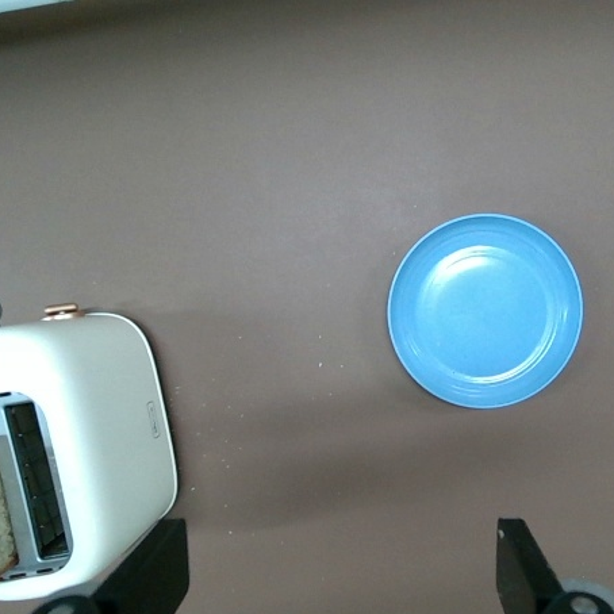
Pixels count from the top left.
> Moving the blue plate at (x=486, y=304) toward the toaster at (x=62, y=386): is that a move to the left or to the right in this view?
Left
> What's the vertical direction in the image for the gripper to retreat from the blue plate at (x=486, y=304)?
Down
